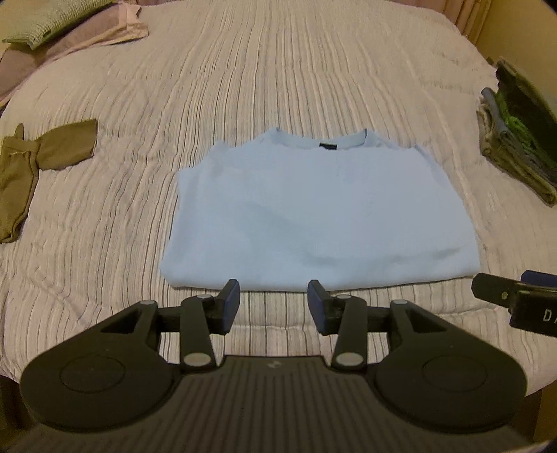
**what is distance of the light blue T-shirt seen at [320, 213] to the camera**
33.7 centimetres.

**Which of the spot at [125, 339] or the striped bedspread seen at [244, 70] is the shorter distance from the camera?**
The spot at [125, 339].

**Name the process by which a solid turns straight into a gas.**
The process is called sublimation.

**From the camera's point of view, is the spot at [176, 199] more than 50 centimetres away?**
No.

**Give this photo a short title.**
Garment laid out on a bed

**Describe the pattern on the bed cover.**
Thin, wavy lengthwise stripes

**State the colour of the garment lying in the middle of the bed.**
The garment is light blue.

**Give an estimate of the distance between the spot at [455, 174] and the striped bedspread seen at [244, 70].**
46.3 centimetres.

